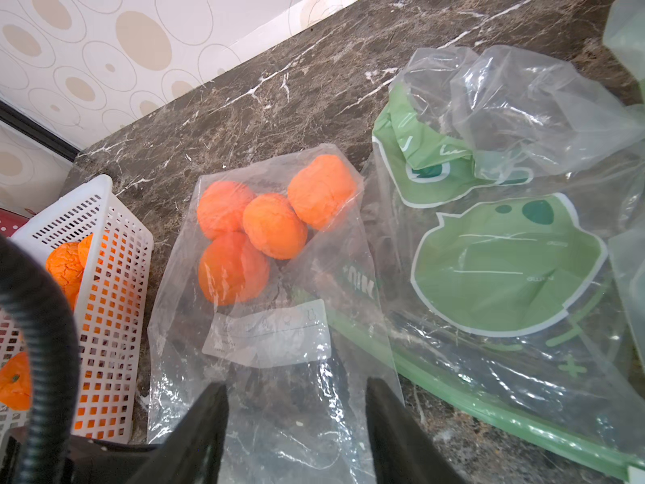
Q1. What's the depth to the surface at 551,88? Roughly is fine.
A1. Approximately 20 cm

Q2. quick check: the white basket at pixel 106,196 or the surface at 499,322 closer to cam?
A2. The surface at 499,322

Q3. With the surface at 542,441 as zero, what's the depth of the surface at 192,111? Roughly is fine.
A3. Approximately 35 cm

Q4. Of the surface at 540,321 and the surface at 369,55, which lies nearer to the camera?
A4. The surface at 540,321

Q5. Tell me how far it is between the surface at 542,441 and the white basket at pixel 106,196. Roughly is fine.
A5. Approximately 47 cm

Q6. What's the z-distance of the surface at 435,415 from the camera? Roughly is fine.
A6. Approximately 21 cm

